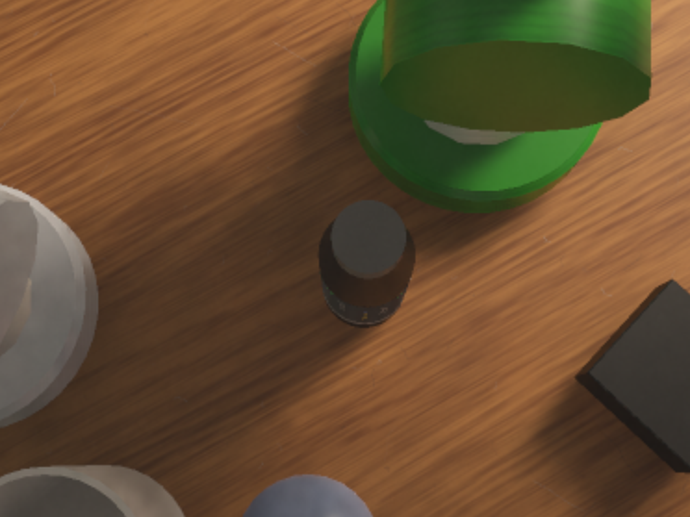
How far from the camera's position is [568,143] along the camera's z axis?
1.718ft

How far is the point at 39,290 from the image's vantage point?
1.675ft

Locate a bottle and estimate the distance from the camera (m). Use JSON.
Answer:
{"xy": [366, 264], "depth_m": 0.418}

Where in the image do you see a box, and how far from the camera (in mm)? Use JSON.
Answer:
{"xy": [677, 377], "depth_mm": 507}

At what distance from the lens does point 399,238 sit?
420 mm

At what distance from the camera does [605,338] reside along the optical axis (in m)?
0.541

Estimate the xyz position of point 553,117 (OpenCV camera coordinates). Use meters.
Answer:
(0.085, -0.058, 0.426)

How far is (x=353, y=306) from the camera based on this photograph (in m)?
0.471

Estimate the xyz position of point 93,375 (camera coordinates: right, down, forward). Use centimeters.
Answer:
(-12.9, 6.0, 53.8)

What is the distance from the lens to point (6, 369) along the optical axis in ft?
1.651

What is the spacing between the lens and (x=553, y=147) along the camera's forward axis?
52.3 centimetres

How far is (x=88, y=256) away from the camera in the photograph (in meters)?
0.542
